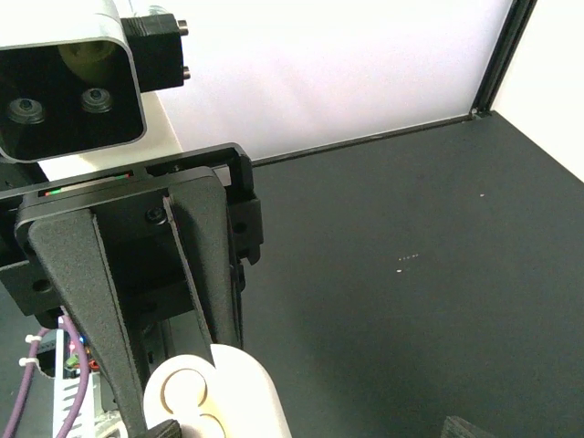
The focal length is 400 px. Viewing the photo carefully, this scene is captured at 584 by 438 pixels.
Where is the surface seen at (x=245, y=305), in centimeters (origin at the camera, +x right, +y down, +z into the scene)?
(-5.8, 11.0, 50.7)

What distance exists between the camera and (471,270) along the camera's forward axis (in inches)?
21.53

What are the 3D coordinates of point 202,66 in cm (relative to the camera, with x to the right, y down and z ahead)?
(-13.9, -23.8, 61.8)

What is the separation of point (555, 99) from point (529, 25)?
14.9cm

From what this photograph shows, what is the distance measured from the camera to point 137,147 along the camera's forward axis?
0.513 feet

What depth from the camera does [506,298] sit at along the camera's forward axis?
517mm

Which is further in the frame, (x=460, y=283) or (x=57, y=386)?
(x=460, y=283)

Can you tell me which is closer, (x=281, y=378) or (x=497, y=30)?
(x=281, y=378)

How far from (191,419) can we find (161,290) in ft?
0.22

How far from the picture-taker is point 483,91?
0.85 meters

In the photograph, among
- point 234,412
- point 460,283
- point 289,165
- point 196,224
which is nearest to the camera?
point 234,412

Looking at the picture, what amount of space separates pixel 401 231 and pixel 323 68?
0.32m

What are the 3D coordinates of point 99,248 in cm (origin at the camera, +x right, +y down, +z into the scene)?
(-6.3, 1.0, 13.1)

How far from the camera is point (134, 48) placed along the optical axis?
11.9cm

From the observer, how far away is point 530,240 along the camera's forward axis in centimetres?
58.4

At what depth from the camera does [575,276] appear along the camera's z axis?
21.33 inches

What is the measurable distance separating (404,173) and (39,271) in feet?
2.02

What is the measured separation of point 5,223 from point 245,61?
0.55 metres

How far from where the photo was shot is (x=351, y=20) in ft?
2.12

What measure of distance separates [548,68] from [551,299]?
17.72 inches

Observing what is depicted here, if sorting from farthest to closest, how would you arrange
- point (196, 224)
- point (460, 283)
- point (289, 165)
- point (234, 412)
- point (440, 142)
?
point (440, 142), point (289, 165), point (460, 283), point (196, 224), point (234, 412)

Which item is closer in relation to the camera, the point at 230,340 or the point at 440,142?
the point at 230,340

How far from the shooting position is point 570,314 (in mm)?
501
